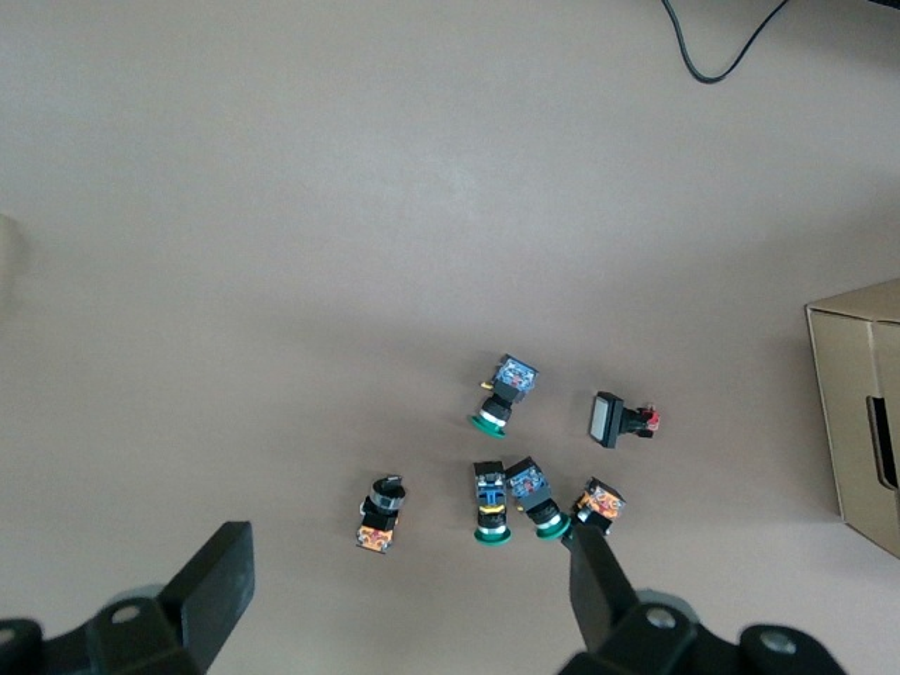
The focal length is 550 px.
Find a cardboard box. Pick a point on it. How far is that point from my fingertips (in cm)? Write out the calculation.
Where the fingertips would meet: at (417, 537), depth ≈ 16.4 cm
Cardboard box: at (858, 408), depth ≈ 49.3 cm
Forward = object depth - fingertip depth = 49.3 - 16.4 = 32.9 cm
Right of the fingertips ≈ 38.1 cm
Down from the fingertips ≈ 0.3 cm
Straight-line distance = √(forward² + right² + down²) = √(32.9² + 38.1² + 0.3²) = 50.3 cm
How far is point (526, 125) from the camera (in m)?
0.513
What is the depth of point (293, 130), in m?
0.513
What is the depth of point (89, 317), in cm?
53.5
